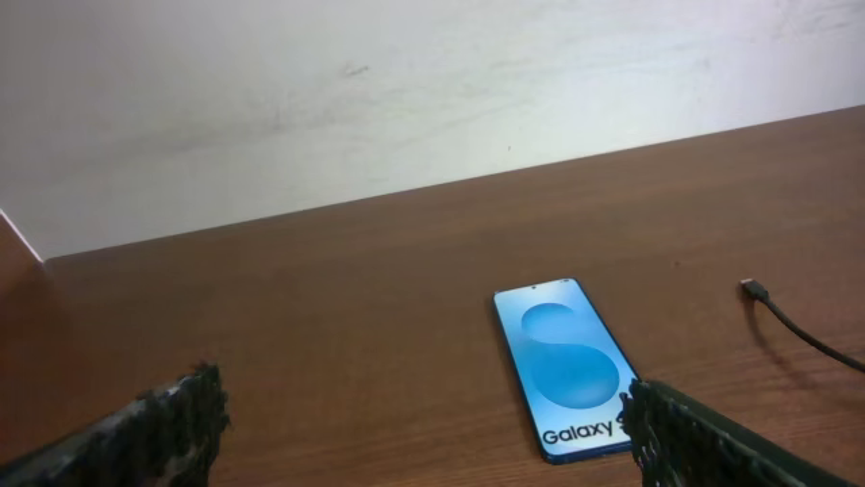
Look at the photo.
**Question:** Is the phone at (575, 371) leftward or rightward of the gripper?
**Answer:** Right, judging by the image.

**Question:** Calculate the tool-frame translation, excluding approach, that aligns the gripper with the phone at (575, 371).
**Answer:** The gripper should go 9.7 cm right and 13.6 cm down.

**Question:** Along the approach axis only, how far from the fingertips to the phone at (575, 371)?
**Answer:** About 15.8 cm, forward only.

